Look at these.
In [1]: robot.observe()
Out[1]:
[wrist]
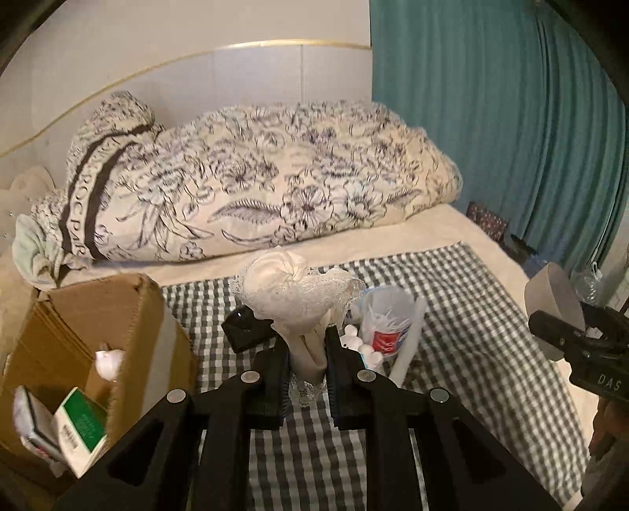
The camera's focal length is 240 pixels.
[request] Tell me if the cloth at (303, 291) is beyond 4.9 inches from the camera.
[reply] nope
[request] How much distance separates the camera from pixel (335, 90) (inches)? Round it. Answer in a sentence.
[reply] I'd say 35 inches.
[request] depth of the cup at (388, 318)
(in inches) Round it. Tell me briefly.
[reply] Looks like 10 inches.
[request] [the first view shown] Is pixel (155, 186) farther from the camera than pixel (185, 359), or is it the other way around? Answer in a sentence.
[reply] Pixel (155, 186) is further.
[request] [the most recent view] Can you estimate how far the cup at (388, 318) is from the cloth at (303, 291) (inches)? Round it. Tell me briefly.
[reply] Around 7 inches.
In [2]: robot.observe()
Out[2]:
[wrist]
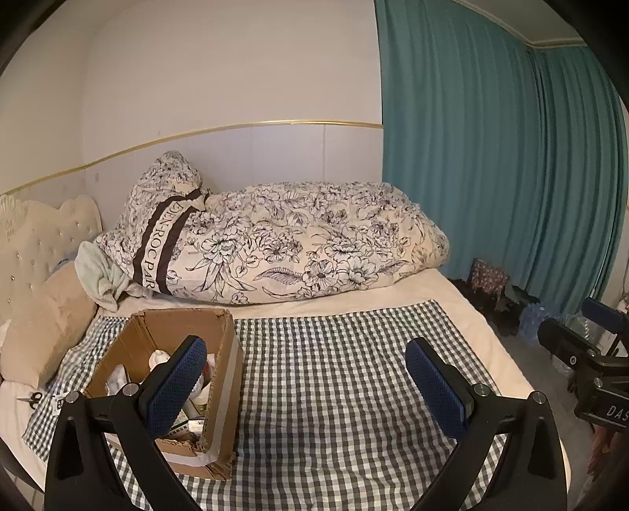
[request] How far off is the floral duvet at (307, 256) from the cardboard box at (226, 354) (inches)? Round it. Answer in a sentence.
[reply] The distance is about 16 inches.
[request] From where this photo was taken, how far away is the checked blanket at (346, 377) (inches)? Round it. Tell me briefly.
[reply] About 18 inches.
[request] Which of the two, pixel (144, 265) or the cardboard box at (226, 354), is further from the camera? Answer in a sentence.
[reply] The more distant is pixel (144, 265).
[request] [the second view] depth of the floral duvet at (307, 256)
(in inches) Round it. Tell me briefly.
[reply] Somewhere near 28 inches.
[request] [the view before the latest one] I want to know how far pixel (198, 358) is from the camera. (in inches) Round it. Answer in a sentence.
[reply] It's about 11 inches away.
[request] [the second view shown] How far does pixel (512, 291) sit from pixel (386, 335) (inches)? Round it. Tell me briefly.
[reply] Best guess: 73 inches.
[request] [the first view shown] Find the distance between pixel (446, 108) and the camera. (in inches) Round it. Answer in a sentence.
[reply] Its depth is about 39 inches.
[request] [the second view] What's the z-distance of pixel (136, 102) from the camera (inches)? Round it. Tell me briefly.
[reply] About 39 inches.
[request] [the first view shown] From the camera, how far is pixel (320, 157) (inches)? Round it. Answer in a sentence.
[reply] It's 20 inches away.
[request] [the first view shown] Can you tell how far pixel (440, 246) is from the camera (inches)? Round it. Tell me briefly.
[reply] About 18 inches.
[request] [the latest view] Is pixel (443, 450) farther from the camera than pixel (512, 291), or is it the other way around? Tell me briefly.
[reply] Farther: pixel (512, 291)
